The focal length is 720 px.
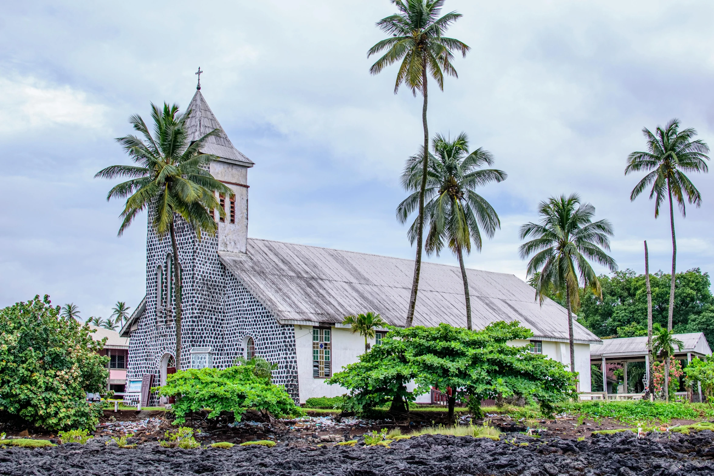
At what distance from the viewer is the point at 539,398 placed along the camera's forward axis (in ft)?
70.3

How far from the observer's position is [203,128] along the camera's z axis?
33.7 metres

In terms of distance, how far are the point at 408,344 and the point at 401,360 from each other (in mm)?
638

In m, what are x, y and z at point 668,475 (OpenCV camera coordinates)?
(5.60, 4.26, 12.98)

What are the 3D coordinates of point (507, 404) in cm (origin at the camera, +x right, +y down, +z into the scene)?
(629, 694, 3022)

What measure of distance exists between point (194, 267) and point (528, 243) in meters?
19.1

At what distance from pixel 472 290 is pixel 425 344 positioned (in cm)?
2176

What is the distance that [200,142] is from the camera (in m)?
30.1

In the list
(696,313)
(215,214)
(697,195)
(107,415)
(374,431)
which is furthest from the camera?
(696,313)

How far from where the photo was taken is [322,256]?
123 ft

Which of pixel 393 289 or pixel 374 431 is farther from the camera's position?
pixel 393 289

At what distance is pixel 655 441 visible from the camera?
1666 cm

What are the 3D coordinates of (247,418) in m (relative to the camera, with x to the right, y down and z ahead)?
(-3.35, 5.54, 22.19)

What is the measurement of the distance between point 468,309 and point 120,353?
25.8 metres

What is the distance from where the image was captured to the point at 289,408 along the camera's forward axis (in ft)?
70.2

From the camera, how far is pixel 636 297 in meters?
67.2

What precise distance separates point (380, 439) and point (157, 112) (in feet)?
57.3

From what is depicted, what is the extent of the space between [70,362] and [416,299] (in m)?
19.0

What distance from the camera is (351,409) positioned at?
22875 millimetres

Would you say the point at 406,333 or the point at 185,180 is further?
the point at 185,180

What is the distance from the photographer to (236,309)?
1225 inches

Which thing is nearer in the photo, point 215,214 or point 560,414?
point 560,414

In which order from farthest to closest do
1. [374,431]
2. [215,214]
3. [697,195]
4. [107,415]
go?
[697,195] → [215,214] → [107,415] → [374,431]
